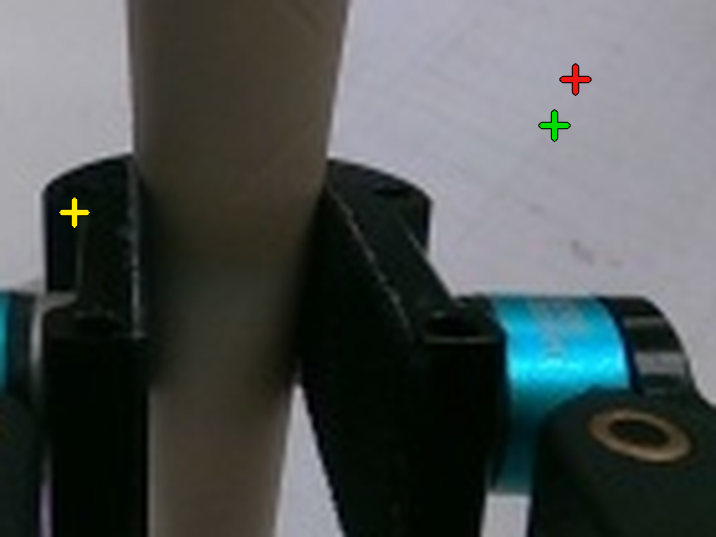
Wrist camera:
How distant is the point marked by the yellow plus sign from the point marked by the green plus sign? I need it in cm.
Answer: 33.3
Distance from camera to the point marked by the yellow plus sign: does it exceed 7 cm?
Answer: yes
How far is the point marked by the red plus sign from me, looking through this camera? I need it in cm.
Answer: 43.0
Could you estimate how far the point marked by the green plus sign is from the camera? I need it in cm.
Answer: 41.0
